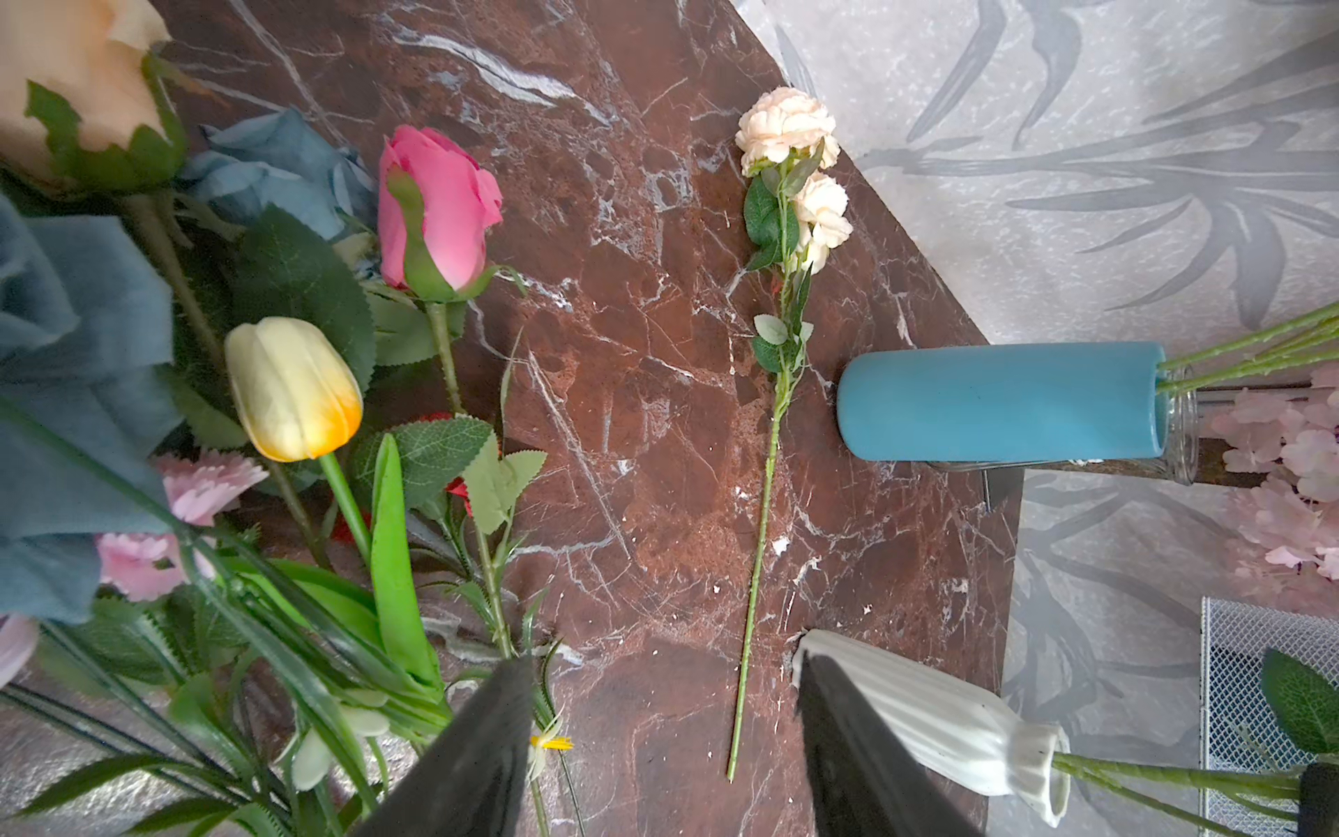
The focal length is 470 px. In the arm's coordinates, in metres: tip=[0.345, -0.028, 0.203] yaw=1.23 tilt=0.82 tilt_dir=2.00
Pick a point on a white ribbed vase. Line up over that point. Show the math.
White ribbed vase: pixel (941, 725)
Where the gripper would land: (454, 546)
Error right in the image ≈ 0.287 m
Error up in the image ≈ -0.130 m
Image right, in the arm's axes = (cos(yaw), sin(yaw)) = (cos(1.23), sin(1.23)) = (0.334, 0.942)
Image up, in the arm's axes = (-sin(yaw), cos(yaw)) = (-0.942, 0.334)
Move = error right × image right + error up × image up = 0.287 × (0.334, 0.942) + (-0.130) × (-0.942, 0.334) = (0.218, 0.227) m
Goal = tip + move = (0.345, -0.028) + (0.218, 0.227) = (0.563, 0.199) m
Length of the move = √(0.218² + 0.227²) = 0.315 m
Already lined up (within 0.02 m)? 0.315 ≥ 0.02, so no
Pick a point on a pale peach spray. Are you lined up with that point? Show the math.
Pale peach spray: pixel (785, 217)
Where the gripper would land: (454, 546)
Error right in the image ≈ 0.235 m
Error up in the image ≈ 0.216 m
Image right, in the arm's axes = (cos(yaw), sin(yaw)) = (cos(1.23), sin(1.23)) = (0.334, 0.942)
Image up, in the arm's axes = (-sin(yaw), cos(yaw)) = (-0.942, 0.334)
Move = error right × image right + error up × image up = 0.235 × (0.334, 0.942) + 0.216 × (-0.942, 0.334) = (-0.125, 0.294) m
Goal = tip + move = (0.345, -0.028) + (-0.125, 0.294) = (0.220, 0.266) m
Length of the move = √((-0.125)² + 0.294²) = 0.319 m
Lined up (within 0.02 m)? 0.319 ≥ 0.02, so no
